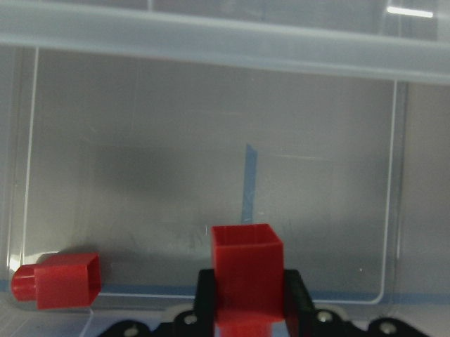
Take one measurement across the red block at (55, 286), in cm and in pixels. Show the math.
Real size ≈ 4.0 cm
Edge pixels: (54, 255), (57, 308)
Apparent size = √((57 − 54)² + (308 − 255)²) = 53 px
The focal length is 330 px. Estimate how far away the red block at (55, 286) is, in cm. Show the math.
Distance = focal length × real size / apparent size = 330 × 4.0 / 53 = 24.9 cm
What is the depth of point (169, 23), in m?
0.270
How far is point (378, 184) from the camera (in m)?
0.292
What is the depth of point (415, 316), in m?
0.292
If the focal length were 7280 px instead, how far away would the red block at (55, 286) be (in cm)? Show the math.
Distance = focal length × real size / apparent size = 7280 × 4.0 / 53 = 549.4 cm
